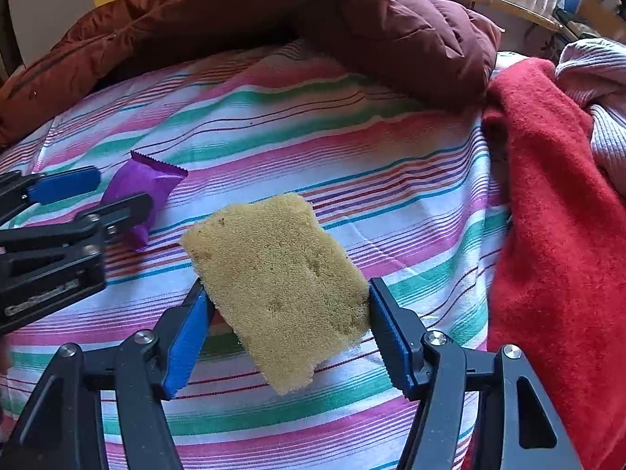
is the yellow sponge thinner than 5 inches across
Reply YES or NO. YES
